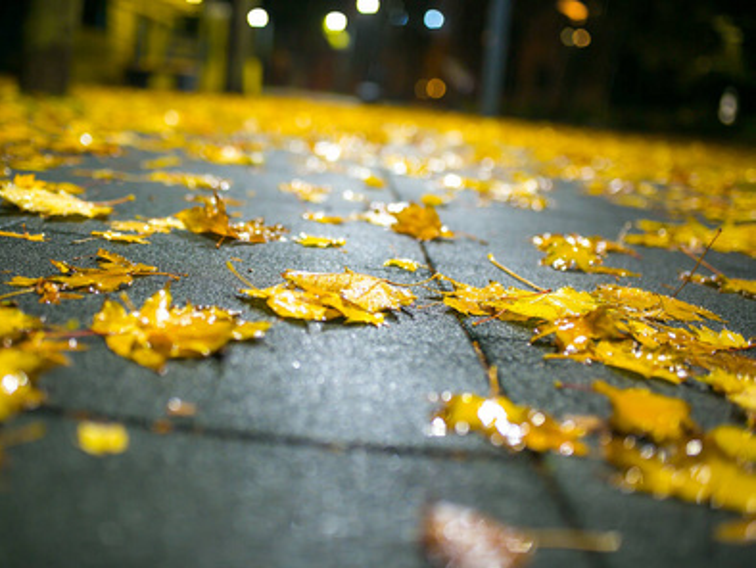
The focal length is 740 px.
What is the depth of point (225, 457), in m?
0.330
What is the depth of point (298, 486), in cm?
31.8
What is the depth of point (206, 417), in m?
0.356
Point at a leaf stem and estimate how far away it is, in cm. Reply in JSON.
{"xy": [578, 540], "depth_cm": 30.1}
